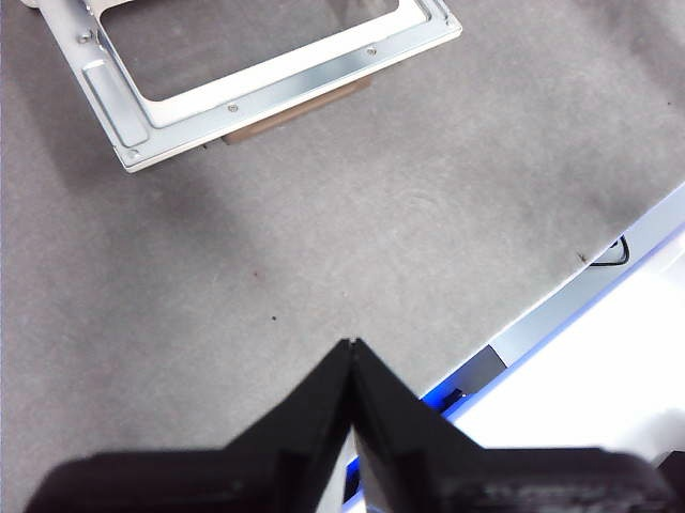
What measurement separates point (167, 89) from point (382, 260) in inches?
8.77

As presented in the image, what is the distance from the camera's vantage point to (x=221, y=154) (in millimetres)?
389

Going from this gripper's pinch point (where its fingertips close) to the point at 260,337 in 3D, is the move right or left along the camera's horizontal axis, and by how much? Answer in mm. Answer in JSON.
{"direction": "left", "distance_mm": 67}

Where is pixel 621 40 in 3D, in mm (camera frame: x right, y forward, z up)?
(278, 501, 224)

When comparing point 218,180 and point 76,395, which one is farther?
point 218,180

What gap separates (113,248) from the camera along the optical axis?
0.355 meters

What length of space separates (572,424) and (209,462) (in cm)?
39.9

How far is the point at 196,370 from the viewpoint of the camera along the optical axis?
343 mm

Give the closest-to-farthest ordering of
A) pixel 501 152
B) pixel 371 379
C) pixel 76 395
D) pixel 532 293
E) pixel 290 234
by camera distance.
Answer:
pixel 371 379, pixel 76 395, pixel 290 234, pixel 532 293, pixel 501 152

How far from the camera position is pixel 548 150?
1.470 ft

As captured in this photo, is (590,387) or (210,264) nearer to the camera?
(210,264)

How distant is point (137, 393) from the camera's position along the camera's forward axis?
1.090ft

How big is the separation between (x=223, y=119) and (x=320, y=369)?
0.279m

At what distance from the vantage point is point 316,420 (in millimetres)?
88

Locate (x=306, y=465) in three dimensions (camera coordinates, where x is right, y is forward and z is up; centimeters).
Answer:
(-0.6, 7.2, -3.1)

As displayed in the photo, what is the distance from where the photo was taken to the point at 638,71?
0.494m

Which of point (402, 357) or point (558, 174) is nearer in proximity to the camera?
point (402, 357)

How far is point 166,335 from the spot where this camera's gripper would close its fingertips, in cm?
26.0

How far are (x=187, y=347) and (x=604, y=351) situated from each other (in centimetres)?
33.5

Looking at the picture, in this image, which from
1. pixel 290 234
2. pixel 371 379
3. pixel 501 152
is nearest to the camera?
pixel 371 379

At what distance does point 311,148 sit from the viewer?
40.5cm

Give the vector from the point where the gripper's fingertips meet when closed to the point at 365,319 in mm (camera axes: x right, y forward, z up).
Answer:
(11, 252, -18)

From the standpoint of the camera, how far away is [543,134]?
452 mm

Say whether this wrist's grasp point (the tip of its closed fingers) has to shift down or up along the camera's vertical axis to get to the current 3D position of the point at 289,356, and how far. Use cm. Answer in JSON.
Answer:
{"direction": "down", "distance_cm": 4.4}

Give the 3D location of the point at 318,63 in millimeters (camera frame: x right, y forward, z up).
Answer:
(-25, 374, 149)

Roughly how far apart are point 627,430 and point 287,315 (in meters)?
0.291

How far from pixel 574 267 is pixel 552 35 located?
0.783 ft
